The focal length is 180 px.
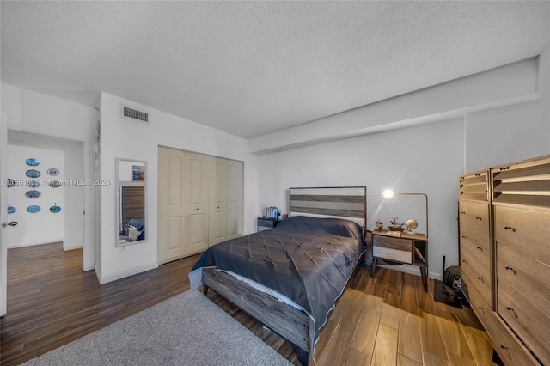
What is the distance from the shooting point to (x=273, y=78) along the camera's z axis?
2172mm

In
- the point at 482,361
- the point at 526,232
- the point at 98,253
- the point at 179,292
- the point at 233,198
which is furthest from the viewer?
the point at 233,198

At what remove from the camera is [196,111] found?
123 inches

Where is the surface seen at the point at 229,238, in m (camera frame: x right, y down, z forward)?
(-1.11, 1.34, 4.37)

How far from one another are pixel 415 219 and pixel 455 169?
87cm

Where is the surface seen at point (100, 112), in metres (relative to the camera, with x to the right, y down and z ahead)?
(-2.42, -0.99, 2.51)

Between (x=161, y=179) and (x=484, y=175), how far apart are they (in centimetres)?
417

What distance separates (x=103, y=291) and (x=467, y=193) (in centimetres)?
438

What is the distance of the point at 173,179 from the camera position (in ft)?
11.1

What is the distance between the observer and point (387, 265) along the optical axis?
9.85 feet

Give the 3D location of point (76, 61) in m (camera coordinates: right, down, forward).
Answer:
(-2.09, -1.29, 1.91)

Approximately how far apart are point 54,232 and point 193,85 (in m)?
5.40

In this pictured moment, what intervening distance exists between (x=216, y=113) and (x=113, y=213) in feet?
7.25

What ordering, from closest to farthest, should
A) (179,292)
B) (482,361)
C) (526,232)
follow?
(526,232), (482,361), (179,292)

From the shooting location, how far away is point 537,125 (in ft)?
6.45

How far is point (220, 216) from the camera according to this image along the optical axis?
166 inches

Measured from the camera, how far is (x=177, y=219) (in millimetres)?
3420

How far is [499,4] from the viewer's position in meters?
1.29

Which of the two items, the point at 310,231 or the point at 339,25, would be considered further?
the point at 310,231

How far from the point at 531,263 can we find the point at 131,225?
159 inches

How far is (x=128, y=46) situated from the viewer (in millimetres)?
1715

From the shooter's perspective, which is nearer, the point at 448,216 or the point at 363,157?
the point at 448,216

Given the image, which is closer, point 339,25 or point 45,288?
point 339,25
